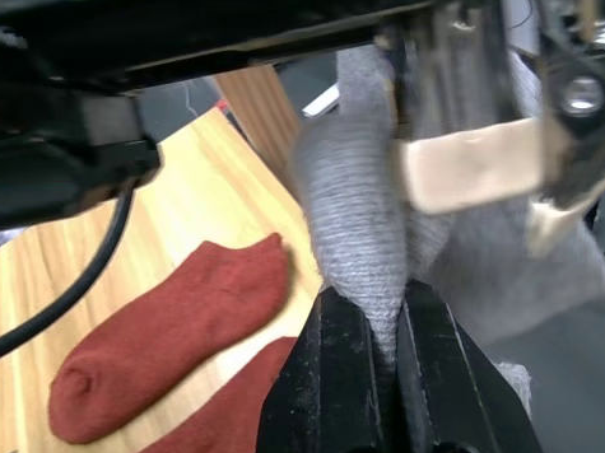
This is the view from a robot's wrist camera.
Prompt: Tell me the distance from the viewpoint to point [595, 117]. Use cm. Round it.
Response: 8 cm.

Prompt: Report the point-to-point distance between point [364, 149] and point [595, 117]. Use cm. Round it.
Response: 4 cm.

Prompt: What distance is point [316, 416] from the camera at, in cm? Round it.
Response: 6 cm.

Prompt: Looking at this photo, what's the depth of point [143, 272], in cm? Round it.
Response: 39 cm.

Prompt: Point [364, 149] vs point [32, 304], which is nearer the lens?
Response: Point [364, 149].

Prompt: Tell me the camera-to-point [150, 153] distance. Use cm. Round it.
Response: 9 cm.

